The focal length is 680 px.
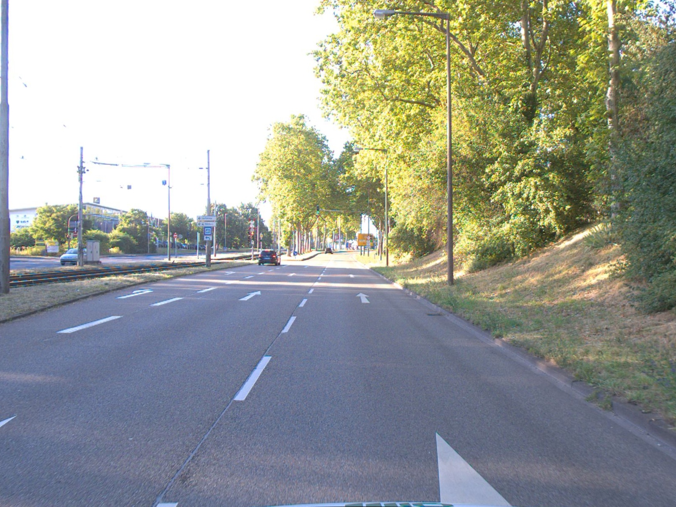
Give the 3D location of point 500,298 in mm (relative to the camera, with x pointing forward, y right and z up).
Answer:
(19564, 4710, -1248)

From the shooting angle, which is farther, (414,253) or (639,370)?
(414,253)

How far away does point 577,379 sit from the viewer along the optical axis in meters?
7.98

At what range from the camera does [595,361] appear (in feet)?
28.6

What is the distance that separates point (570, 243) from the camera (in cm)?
2464

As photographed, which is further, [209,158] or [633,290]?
[209,158]

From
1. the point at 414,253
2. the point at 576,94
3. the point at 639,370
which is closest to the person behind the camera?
the point at 639,370

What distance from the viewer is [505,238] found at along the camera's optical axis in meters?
26.7

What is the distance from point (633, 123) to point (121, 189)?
39.3 m

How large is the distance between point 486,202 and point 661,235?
60.2 feet

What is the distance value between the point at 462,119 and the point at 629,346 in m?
21.3

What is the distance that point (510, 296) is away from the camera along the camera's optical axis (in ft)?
63.5

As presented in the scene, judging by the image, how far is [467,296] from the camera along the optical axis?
67.9ft

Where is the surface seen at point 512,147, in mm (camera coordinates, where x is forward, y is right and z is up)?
(28053, 7260, 4188)

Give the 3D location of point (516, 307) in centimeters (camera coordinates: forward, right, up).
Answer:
(1625, 429, -124)

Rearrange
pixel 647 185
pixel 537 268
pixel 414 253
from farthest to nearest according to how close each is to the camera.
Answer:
pixel 414 253
pixel 537 268
pixel 647 185

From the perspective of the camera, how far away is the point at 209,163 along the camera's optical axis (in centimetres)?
4936

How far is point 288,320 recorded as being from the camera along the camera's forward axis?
15.4m

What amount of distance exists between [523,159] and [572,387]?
20.9m

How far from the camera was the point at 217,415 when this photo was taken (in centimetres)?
653

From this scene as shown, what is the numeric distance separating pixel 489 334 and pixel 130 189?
1693 inches

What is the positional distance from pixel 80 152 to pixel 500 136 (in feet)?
109

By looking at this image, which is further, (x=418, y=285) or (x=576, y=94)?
(x=576, y=94)
